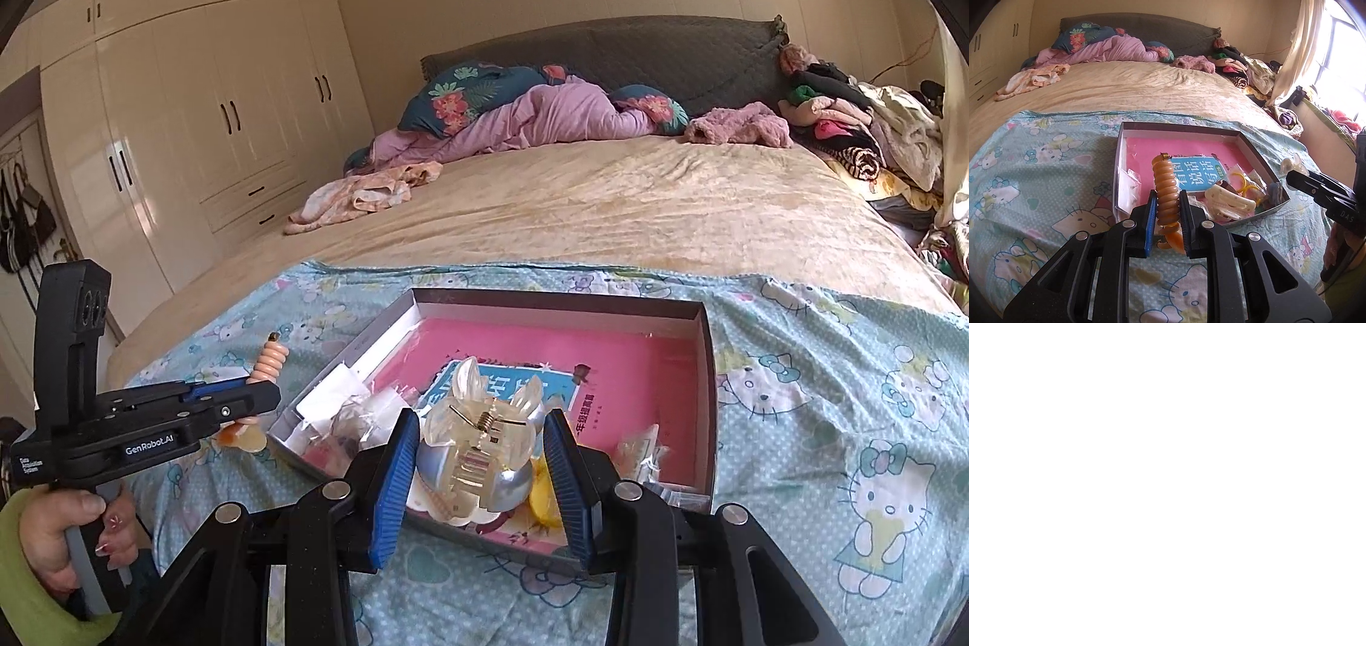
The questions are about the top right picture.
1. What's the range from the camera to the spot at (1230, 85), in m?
approximately 1.042 m
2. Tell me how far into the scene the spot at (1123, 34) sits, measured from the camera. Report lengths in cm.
approximately 121.2 cm
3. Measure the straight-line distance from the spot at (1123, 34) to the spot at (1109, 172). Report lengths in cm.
approximately 173.1 cm
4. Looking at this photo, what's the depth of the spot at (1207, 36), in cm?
approximately 147.2 cm
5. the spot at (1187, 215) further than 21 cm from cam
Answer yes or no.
no
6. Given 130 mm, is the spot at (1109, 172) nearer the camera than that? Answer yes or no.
no
